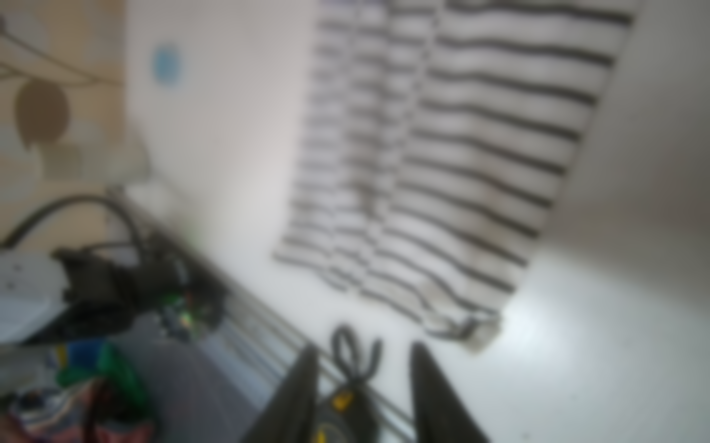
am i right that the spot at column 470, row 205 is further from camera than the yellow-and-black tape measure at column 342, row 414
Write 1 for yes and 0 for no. 1
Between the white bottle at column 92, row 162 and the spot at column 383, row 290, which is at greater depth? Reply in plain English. That would be the white bottle at column 92, row 162.
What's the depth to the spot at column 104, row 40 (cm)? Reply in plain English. Looks like 45.0 cm.
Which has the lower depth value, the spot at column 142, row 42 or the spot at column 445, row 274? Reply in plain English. The spot at column 445, row 274, I think.
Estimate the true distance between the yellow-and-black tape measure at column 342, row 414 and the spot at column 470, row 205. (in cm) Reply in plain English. approx 14.8 cm
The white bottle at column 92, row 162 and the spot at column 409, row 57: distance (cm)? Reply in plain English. They're about 47.0 cm apart.
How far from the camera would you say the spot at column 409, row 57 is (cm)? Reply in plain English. The camera is 18.6 cm from the spot at column 409, row 57.
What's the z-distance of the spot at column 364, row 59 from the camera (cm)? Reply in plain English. 20.3 cm or so.
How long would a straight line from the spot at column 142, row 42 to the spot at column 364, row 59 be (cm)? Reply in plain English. About 42.0 cm apart.
